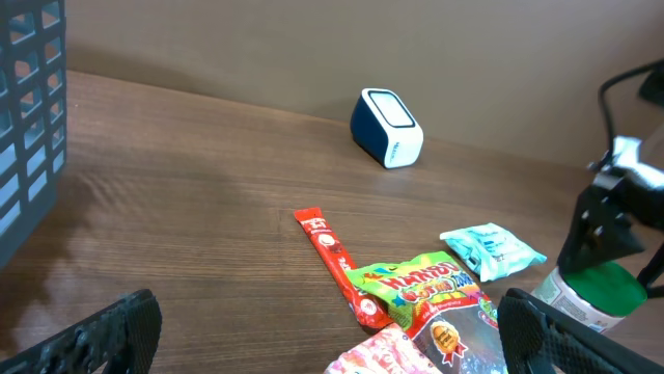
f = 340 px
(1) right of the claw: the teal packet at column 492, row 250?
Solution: Yes.
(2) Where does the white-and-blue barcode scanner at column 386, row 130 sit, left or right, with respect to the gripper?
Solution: Right, as far as I can tell.
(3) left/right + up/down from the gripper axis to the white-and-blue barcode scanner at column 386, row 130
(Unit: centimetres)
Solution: The gripper should go 8.2 centimetres right and 7.7 centimetres down.
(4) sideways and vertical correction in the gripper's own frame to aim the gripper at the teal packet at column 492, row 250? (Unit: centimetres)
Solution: The sideways and vertical offset from the gripper's axis to the teal packet at column 492, row 250 is 18.8 centimetres right and 16.8 centimetres down.
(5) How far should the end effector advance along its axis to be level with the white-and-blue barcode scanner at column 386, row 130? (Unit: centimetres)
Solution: I'd say 43.5 centimetres.
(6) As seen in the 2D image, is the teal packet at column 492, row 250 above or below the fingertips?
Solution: In the 2D image, the teal packet at column 492, row 250 is above the fingertips.
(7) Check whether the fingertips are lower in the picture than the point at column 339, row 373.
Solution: No.
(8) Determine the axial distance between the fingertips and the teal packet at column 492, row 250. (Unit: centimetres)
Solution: The teal packet at column 492, row 250 is 25.2 centimetres ahead.
